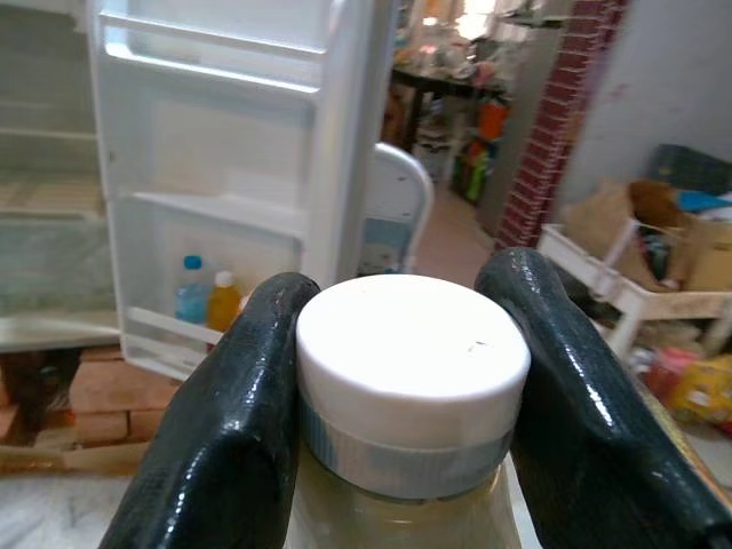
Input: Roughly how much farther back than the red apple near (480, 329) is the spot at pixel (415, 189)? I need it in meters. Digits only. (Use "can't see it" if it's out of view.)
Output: can't see it
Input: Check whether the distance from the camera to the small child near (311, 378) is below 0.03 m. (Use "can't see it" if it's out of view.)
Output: can't see it
Input: camera to the white cap near (412, 366) distance pls
I need it in meters. Digits only. (Use "can't see it" if it's out of view.)
Output: 0.064
Input: Need the closer of the spot at pixel (492, 295) and the spot at pixel (714, 376) to the camera.
Output: spot at pixel (492, 295)
